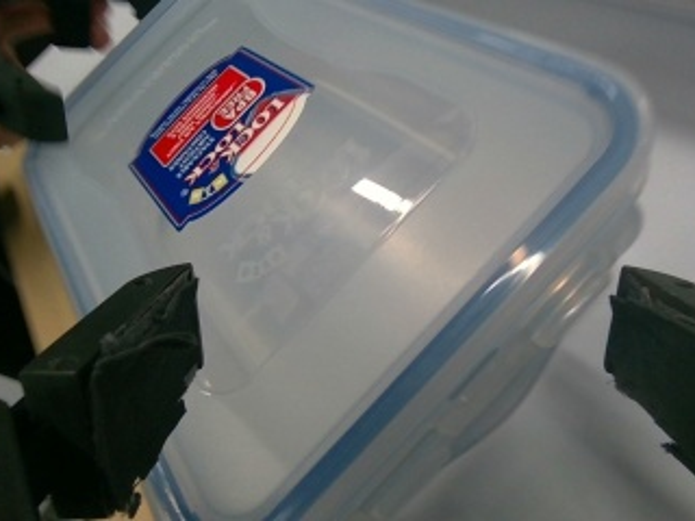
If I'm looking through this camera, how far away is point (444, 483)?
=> 12.5 centimetres.
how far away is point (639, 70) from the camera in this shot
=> 16.2 centimetres.
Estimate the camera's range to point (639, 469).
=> 11.6 centimetres.
